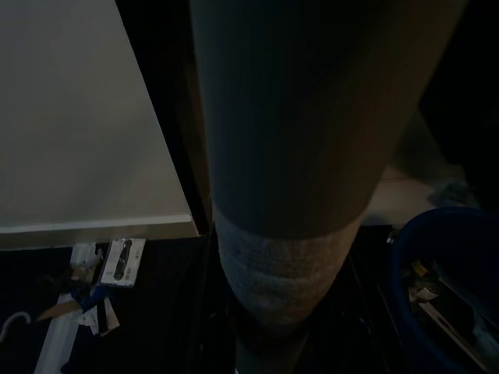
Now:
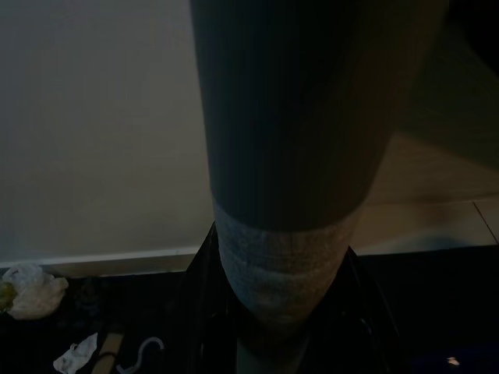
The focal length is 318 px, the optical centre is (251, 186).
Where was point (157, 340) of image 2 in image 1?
[25, 315]
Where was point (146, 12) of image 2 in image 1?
out of view
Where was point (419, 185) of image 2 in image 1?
hidden
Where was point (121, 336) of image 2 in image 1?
out of view
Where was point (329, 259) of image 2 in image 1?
on the gripper
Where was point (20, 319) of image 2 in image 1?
out of view
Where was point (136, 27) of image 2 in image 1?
out of view
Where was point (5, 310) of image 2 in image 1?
out of view
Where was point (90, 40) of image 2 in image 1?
out of view
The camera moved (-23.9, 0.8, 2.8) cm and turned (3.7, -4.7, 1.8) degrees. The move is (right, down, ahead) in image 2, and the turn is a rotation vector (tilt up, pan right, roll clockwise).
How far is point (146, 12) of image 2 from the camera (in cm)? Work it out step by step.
Match in image 1: out of view, so can't triangulate
Depth ~ 35.6 cm
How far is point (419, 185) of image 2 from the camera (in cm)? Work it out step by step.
Match in image 1: hidden, so can't triangulate
Depth ~ 82.3 cm
